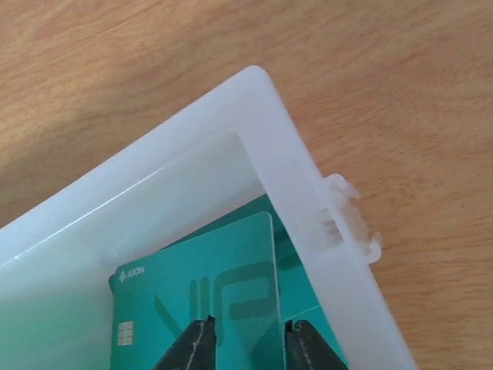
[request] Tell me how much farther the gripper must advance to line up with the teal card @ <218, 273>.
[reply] Around 2.5 cm forward.
